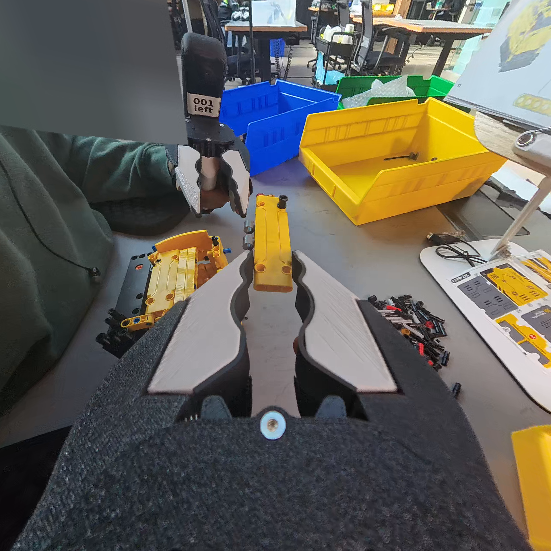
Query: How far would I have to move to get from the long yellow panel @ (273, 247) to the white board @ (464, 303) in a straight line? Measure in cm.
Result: 27.3 cm.
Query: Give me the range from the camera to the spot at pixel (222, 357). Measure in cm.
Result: 7.1 cm.
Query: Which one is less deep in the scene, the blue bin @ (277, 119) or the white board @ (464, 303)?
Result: The white board.
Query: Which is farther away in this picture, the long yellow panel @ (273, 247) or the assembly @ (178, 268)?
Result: The assembly.
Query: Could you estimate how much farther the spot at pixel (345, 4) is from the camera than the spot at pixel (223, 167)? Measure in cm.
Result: 283.4 cm.
